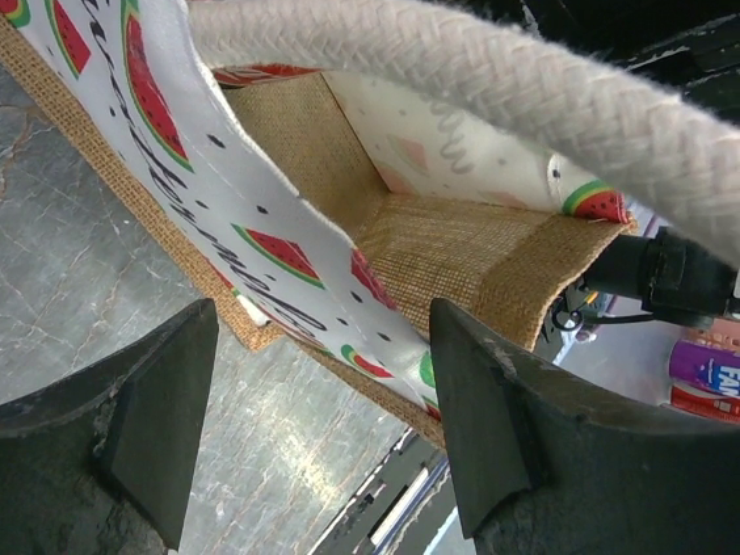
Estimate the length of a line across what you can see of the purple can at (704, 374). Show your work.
Physical span ~ 5.8 cm
Opposite edges: (701, 388), (711, 349)
Span in the image = sqrt((711 - 701)**2 + (388 - 349)**2) = 40 px
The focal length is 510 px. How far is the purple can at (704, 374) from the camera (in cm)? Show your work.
Distance from the camera = focal length * physical span / span in the image = 510 * 5.8 / 40 = 74.0 cm
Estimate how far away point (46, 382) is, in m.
0.218
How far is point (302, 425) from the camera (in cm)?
31.9
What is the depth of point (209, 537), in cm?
28.5
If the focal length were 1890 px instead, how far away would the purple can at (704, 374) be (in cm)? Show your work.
Distance from the camera = focal length * physical span / span in the image = 1890 * 5.8 / 40 = 274.1 cm
